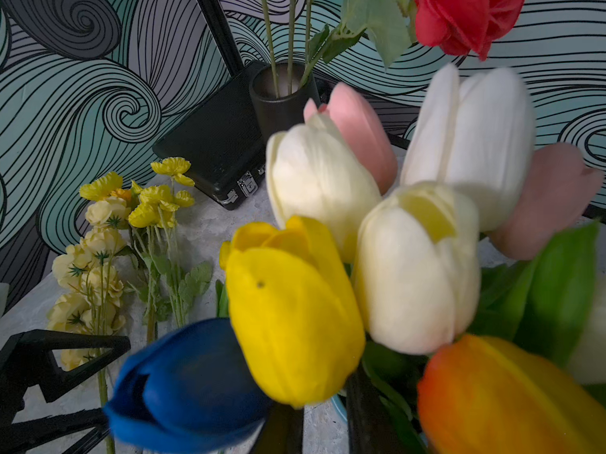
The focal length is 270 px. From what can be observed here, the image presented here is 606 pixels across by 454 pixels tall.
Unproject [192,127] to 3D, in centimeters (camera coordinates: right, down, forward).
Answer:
(-21.5, -18.4, 54.2)

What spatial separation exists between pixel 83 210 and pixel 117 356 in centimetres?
37.3

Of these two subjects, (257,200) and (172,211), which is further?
(257,200)

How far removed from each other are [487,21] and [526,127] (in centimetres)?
10.1

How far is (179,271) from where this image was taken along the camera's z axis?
17.08 inches

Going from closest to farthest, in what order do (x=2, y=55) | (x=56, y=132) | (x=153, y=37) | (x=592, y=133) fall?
(x=592, y=133)
(x=2, y=55)
(x=56, y=132)
(x=153, y=37)

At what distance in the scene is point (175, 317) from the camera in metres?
0.417

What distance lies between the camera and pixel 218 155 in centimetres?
48.6

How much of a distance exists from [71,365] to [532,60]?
62.5 centimetres

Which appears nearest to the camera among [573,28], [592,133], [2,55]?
[573,28]

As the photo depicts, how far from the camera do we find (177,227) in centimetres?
51.2

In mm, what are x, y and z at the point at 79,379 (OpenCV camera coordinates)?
(-208, 133, 270)

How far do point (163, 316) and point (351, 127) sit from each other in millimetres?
427

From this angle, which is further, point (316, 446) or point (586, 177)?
point (316, 446)

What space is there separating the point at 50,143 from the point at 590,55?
769 millimetres

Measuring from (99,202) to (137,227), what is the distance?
2.42 inches

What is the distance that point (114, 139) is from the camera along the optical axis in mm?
534

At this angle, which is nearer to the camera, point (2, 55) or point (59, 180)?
point (2, 55)

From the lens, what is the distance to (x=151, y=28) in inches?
19.80

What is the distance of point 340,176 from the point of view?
70 millimetres

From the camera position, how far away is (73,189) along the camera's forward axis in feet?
1.701

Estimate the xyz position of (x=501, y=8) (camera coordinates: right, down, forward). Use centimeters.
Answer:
(10.4, -10.7, 13.2)

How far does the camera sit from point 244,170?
18.87 inches
